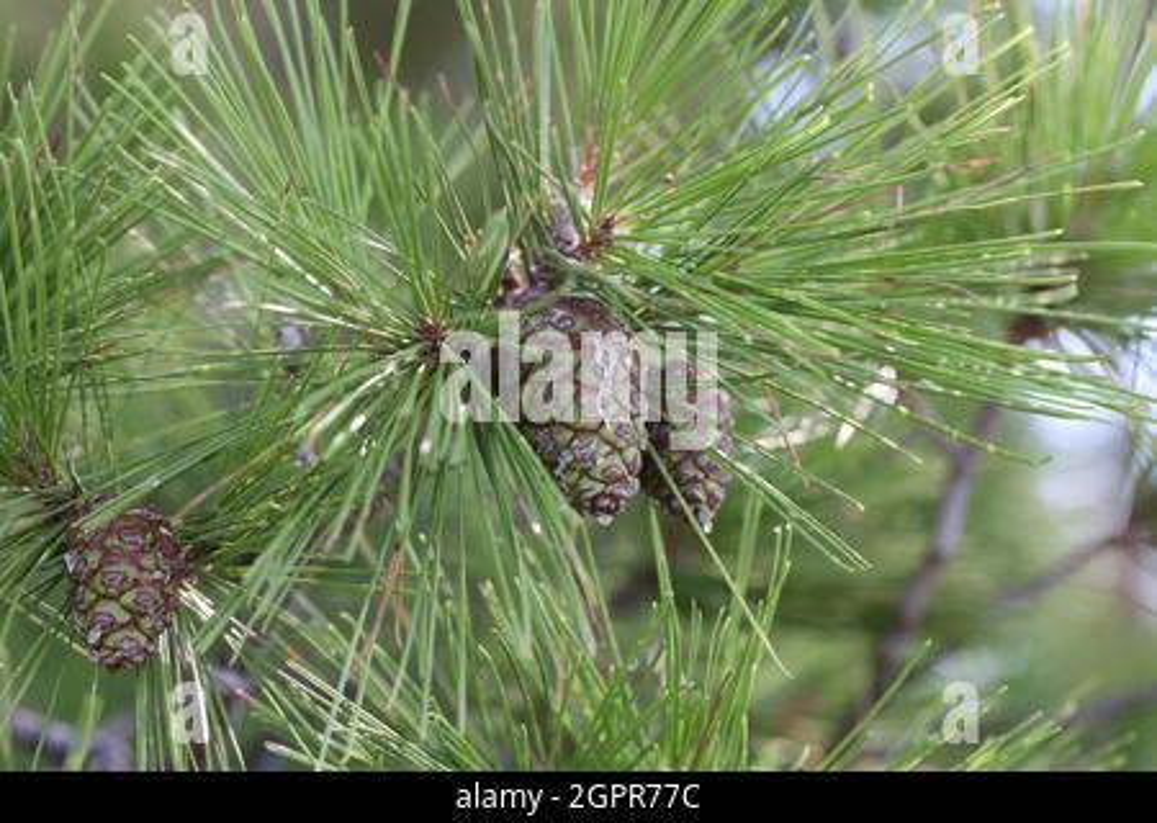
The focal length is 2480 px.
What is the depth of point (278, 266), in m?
0.58
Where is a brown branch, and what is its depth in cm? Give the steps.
Pixel: (926, 567)
Edges: (842, 736), (993, 407)
Span in pixels = sqrt((993 - 842)^2 + (736 - 407)^2) = 362 px
True span ≈ 12.2 cm
Depth = focal length * true span / span in pixels = 2480 * 12.2 / 362 = 83.6 cm
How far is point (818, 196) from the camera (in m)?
0.59
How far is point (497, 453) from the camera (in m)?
0.57
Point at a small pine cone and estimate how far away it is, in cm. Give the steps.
Pixel: (592, 435)
Edges: (582, 297), (602, 523)
Span in pixels = sqrt((602 - 582)^2 + (523 - 297)^2) = 227 px
True span ≈ 5.2 cm
Depth = focal length * true span / span in pixels = 2480 * 5.2 / 227 = 56.8 cm
